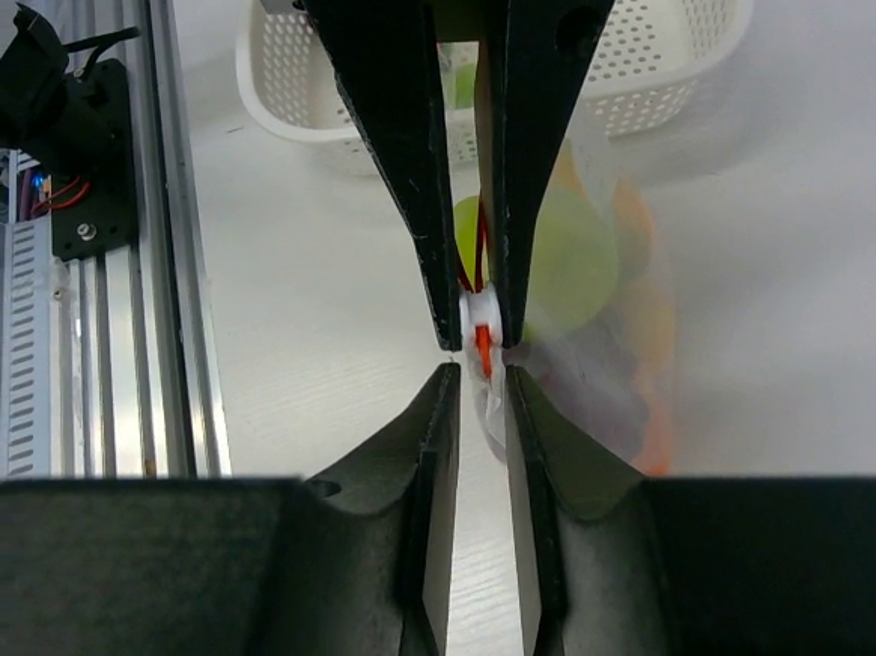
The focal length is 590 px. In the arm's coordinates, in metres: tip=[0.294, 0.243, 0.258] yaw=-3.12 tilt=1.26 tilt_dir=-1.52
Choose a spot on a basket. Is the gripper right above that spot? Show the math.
Basket: pixel (684, 5)
Spot straight below the gripper: (480, 378)
Error right in the picture ≈ 0.139 m
Error up in the picture ≈ 0.354 m
Picture right, in the arm's axes = (cos(yaw), sin(yaw)) = (cos(-3.12), sin(-3.12)) = (-1.000, -0.022)
Picture up, in the arm's axes = (-sin(yaw), cos(yaw)) = (0.022, -1.000)
Move = error right × picture right + error up × picture up = 0.139 × (-1.000, -0.022) + 0.354 × (0.022, -1.000) = (-0.131, -0.357) m
New position = tip + move = (0.294, 0.243) + (-0.131, -0.357) = (0.163, -0.114) m
Length of the move = √((-0.131)² + (-0.357)²) = 0.380 m
Lined up (within 0.02 m)? 0.380 ≥ 0.02, so no
